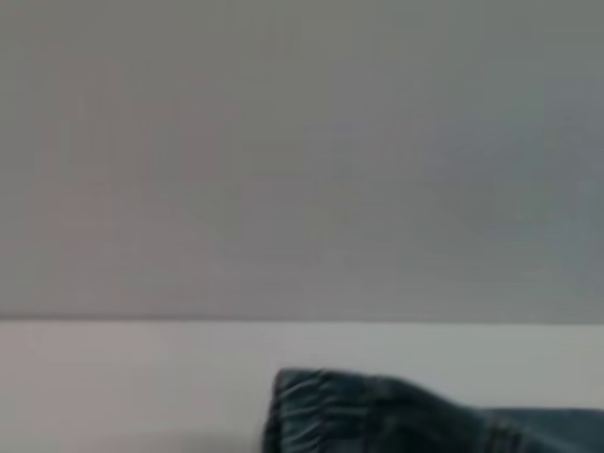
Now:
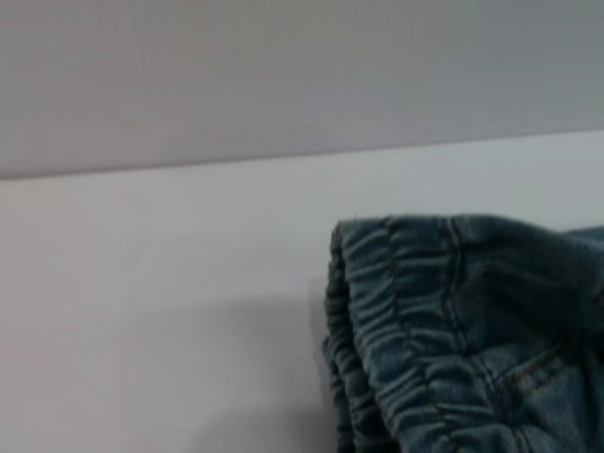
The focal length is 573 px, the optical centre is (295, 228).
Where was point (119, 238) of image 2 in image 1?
[108, 396]
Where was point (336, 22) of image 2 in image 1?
[317, 229]
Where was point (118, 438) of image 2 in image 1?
out of view
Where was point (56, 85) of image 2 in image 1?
[79, 258]
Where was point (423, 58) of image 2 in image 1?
[387, 262]
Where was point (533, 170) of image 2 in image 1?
[482, 364]
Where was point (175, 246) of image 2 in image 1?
[157, 408]
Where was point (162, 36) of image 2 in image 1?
[176, 228]
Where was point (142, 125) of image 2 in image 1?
[145, 296]
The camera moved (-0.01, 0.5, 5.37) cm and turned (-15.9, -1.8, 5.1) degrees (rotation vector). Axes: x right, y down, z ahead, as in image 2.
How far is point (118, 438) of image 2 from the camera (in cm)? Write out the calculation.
Match in image 1: out of view, so can't triangulate
Estimated depth ≈ 25.1 cm
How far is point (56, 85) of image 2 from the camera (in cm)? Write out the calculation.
Match in image 1: (79, 258)
Lens distortion: small
Corrected for the turn = (79, 258) rotated by (15.9, 1.8, -5.1) degrees = (92, 116)
Shift in x = 92 - 56 = 36 px
Pixels from centre = 92 - 295 = -203 px
Depth = (focal length × move right - pixels from centre × move ahead) / shift = (573 × (-0.01) - (-203) × 5.37) / 36 = (-5.73 - (-1090.11)) / 36 = 1084.38 / 36 = 30.1 cm
